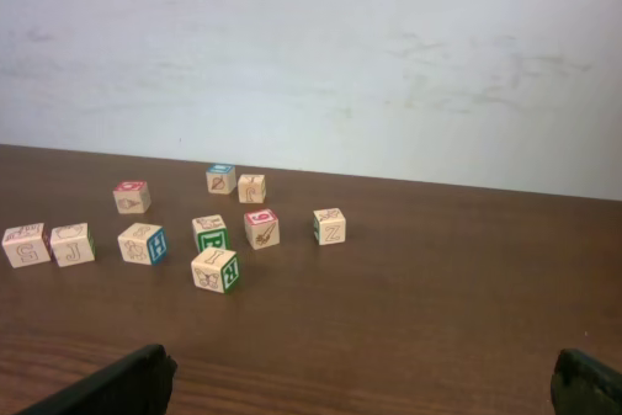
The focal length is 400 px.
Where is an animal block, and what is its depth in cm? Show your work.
Location: (132, 192)
Edges: (131, 181), (133, 211)
Size in the image = √((133 − 131)² + (211 − 181)²) = 30 px
Physical size ≈ 3.8 cm
Distance from the camera = focal length × physical size ÷ size in the image = 400 × 3.8 ÷ 30 = 50.7 cm
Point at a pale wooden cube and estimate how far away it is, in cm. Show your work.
Location: (25, 239)
Edges: (22, 227), (29, 264)
Size in the image = √((29 − 22)² + (264 − 227)²) = 38 px
Physical size ≈ 3.7 cm
Distance from the camera = focal length × physical size ÷ size in the image = 400 × 3.7 ÷ 38 = 38.9 cm
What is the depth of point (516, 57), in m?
0.524
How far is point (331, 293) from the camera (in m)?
0.381
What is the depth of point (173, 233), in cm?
45.6
